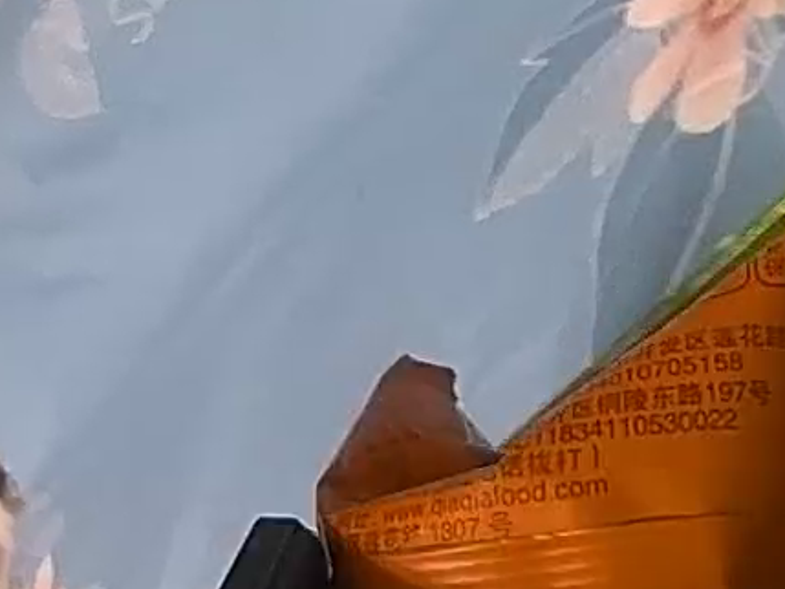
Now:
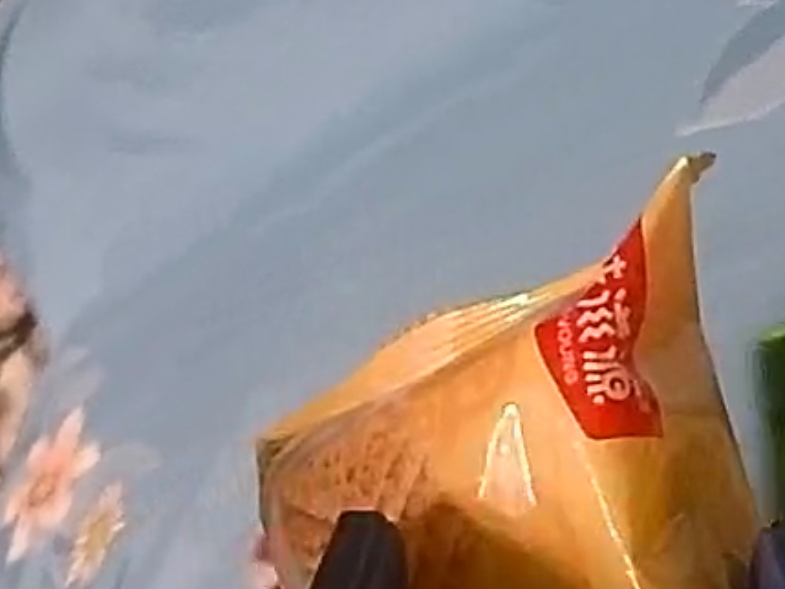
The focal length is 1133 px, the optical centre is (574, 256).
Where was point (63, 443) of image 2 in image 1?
out of view
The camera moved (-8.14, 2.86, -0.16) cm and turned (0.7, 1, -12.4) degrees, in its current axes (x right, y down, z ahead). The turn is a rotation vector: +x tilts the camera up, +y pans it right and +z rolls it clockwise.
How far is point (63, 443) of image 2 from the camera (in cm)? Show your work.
In image 1: out of view, so can't triangulate
Depth: about 66.2 cm
